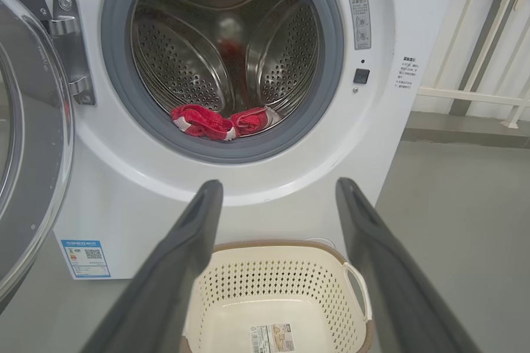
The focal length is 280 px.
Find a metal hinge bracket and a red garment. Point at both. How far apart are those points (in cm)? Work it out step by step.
Metal hinge bracket: pixel (65, 26), depth ≈ 32.6 cm
Red garment: pixel (198, 122), depth ≈ 48.9 cm
Gap across the image ≈ 15.5 cm
Depth gap = 48.9 - 32.6 = 16.3 cm
Distance = √(gap across the image² + depth gap²) = √(15.5² + 16.3²) = 22.5 cm
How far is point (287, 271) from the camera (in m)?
0.56
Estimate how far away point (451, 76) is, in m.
1.49
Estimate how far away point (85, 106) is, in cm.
39.8
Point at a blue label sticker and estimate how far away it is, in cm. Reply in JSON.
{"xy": [83, 250], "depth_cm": 50.2}
